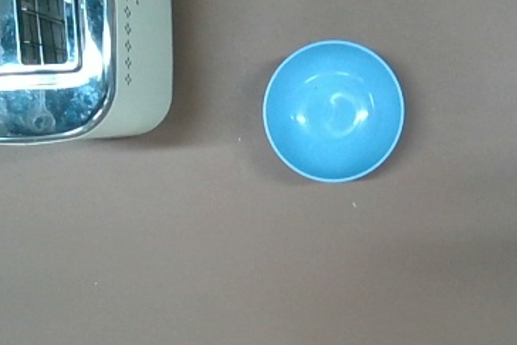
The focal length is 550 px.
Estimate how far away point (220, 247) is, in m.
0.598
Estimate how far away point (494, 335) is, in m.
0.598
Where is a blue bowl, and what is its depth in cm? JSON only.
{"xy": [334, 107], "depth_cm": 55.8}
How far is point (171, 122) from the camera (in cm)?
58.5
